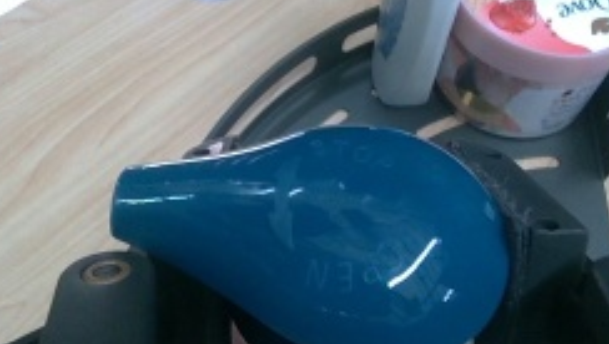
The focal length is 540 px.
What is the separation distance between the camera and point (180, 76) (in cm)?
34.6

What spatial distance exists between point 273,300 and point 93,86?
0.306m

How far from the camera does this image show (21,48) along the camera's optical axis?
35.8cm

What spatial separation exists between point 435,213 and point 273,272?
2.4 centimetres

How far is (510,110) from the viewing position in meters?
0.297

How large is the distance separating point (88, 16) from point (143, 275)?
351 millimetres

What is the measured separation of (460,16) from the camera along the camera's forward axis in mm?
279

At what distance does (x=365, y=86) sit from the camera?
0.339 metres

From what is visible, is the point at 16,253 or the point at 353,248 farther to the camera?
the point at 16,253

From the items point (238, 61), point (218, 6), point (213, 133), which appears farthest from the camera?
point (218, 6)

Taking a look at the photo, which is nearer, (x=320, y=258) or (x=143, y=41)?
(x=320, y=258)

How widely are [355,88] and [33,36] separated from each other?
0.731 feet

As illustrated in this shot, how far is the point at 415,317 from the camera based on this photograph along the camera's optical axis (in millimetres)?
72

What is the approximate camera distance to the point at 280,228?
0.241 feet

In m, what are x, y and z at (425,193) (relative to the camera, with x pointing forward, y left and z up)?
(0.077, -0.017, -0.003)

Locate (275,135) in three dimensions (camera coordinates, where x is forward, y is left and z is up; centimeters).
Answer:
(31.8, 1.7, 2.1)

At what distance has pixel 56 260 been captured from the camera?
0.913ft
